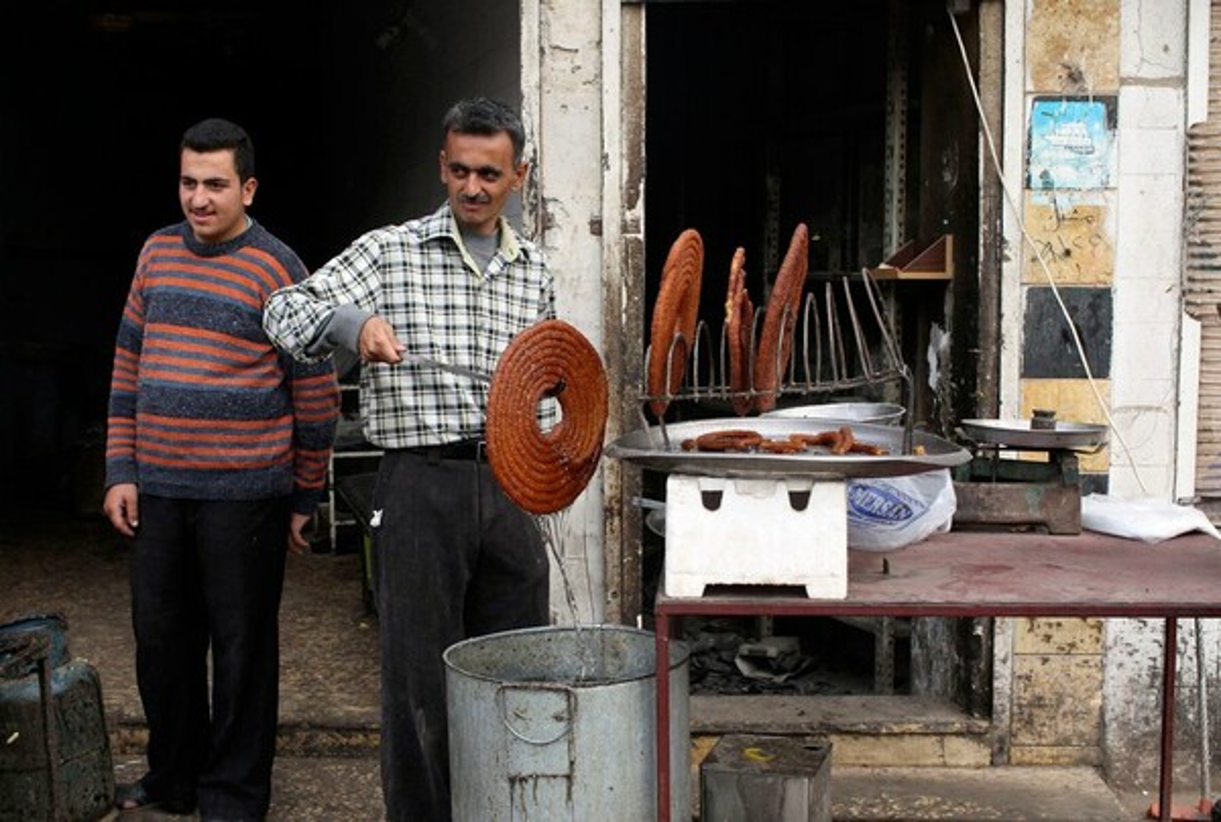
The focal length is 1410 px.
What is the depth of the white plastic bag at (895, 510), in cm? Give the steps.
Edges: (847, 518), (956, 505)
Actual span ≈ 29.7 cm
Span in the image = √((956 - 847)² + (518 - 505)²) = 110 px
Distance from the camera = focal length × actual span / span in the image = 1410 × 29.7 / 110 = 380.7 cm
